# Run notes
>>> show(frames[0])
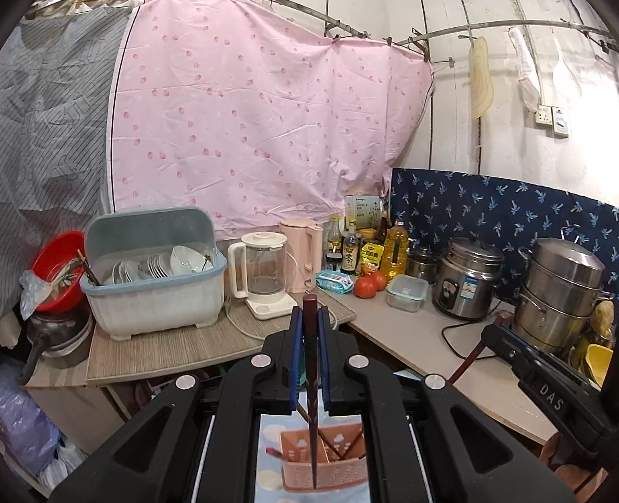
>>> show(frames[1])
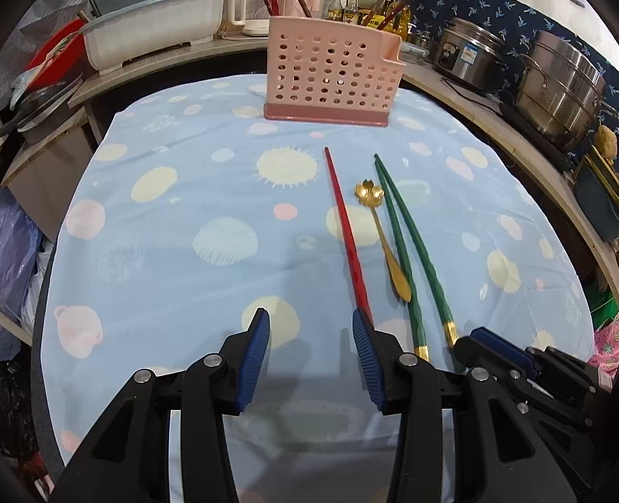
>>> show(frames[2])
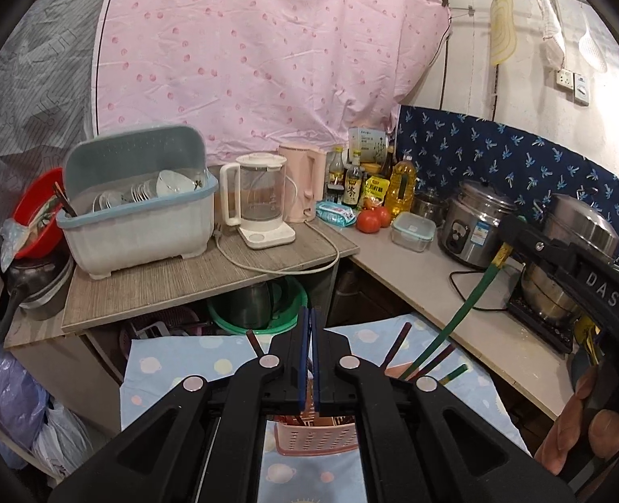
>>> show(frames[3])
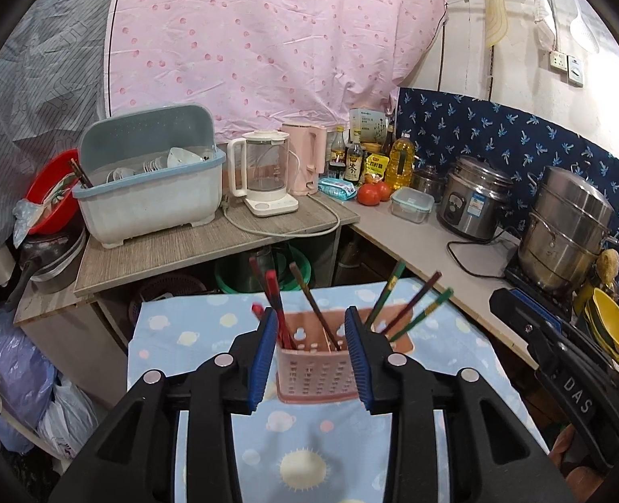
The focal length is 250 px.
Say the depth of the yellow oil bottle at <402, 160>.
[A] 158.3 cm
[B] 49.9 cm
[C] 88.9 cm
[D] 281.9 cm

[C] 88.9 cm

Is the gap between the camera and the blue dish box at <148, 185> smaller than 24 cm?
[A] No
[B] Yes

[A] No

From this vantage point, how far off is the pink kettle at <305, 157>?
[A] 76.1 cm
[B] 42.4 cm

[A] 76.1 cm

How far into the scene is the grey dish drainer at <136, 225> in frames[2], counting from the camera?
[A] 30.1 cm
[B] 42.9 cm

[B] 42.9 cm

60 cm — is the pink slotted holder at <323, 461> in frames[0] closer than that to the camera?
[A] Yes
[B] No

[A] Yes

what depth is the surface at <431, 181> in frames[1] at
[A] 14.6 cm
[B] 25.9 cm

[B] 25.9 cm

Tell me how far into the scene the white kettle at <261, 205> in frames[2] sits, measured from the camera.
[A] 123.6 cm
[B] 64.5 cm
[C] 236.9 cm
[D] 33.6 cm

[B] 64.5 cm

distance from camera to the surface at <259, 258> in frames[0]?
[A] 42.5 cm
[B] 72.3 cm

[B] 72.3 cm

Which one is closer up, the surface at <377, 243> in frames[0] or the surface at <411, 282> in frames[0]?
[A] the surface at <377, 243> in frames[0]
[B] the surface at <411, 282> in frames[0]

[B] the surface at <411, 282> in frames[0]

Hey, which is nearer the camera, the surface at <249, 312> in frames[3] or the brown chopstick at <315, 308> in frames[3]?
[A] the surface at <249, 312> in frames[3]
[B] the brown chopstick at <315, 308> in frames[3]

[B] the brown chopstick at <315, 308> in frames[3]

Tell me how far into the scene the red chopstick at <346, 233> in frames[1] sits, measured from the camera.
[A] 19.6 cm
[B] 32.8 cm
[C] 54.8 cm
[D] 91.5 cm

[A] 19.6 cm

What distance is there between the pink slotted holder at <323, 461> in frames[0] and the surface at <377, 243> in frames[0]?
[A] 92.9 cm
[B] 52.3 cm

[A] 92.9 cm

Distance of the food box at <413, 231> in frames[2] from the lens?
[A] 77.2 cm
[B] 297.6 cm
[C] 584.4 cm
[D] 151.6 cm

[A] 77.2 cm

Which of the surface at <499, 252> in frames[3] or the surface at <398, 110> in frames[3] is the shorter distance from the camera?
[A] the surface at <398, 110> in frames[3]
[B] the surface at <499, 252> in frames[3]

[B] the surface at <499, 252> in frames[3]

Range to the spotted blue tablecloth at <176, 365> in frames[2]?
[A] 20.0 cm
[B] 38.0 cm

[B] 38.0 cm

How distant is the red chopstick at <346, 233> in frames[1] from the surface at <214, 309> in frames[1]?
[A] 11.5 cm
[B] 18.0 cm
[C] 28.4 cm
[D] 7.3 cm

[A] 11.5 cm

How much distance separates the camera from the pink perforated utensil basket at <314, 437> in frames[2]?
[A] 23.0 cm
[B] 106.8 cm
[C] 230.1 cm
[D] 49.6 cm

[A] 23.0 cm

